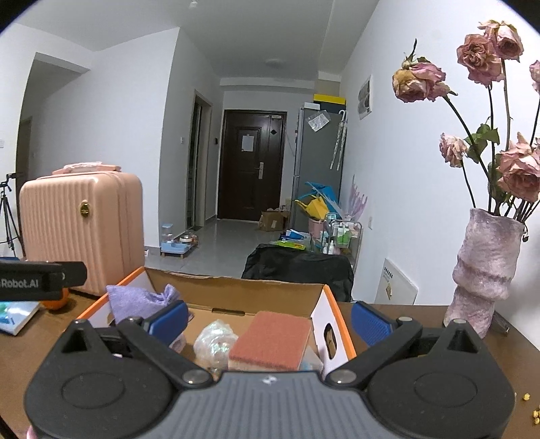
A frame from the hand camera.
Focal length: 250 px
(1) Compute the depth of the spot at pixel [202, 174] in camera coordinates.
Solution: ~377.1 cm.
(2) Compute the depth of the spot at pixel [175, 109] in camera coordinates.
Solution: ~248.2 cm.
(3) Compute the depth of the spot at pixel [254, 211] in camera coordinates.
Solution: ~479.0 cm.
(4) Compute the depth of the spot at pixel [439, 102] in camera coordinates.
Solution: ~75.2 cm.
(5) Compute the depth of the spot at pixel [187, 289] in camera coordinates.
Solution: ~41.9 cm.
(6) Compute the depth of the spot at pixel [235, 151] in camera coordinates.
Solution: ~446.4 cm.
